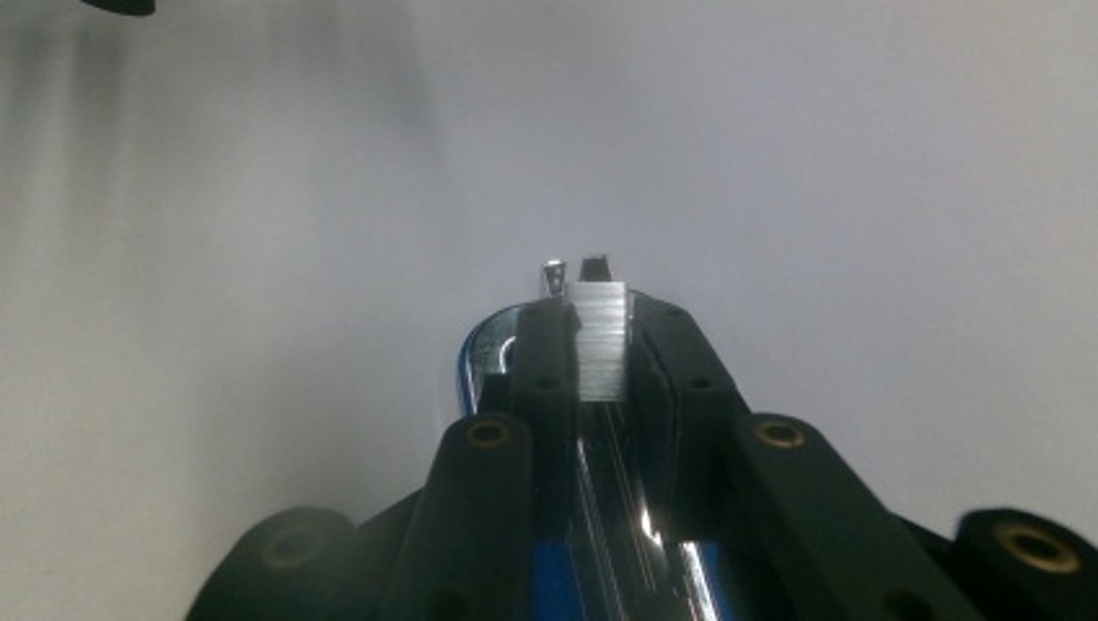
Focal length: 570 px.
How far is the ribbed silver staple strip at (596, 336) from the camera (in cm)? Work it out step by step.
Real span ≈ 2.0 cm
Edges: (596, 283), (596, 399)
Span in pixels = 399 − 283 = 116 px
Distance = focal length × real span / span in pixels = 570 × 2.0 / 116 = 9.8 cm
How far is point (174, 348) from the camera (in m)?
0.152
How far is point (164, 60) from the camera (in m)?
0.202
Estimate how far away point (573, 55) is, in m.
0.209
